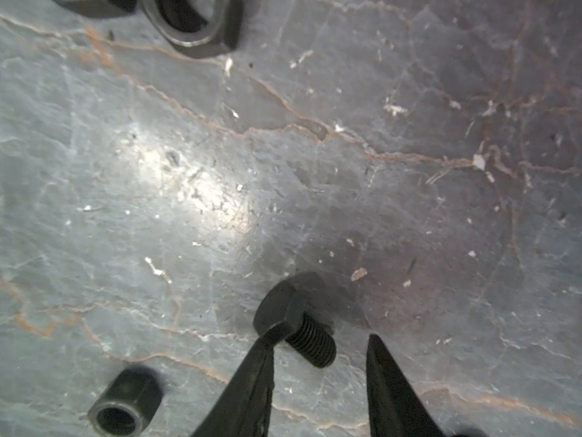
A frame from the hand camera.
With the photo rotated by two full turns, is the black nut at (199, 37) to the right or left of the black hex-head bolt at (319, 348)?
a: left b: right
a
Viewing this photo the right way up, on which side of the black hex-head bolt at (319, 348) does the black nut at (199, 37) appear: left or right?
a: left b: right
a
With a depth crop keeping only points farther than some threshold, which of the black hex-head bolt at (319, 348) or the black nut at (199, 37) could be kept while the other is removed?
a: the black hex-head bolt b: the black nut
a
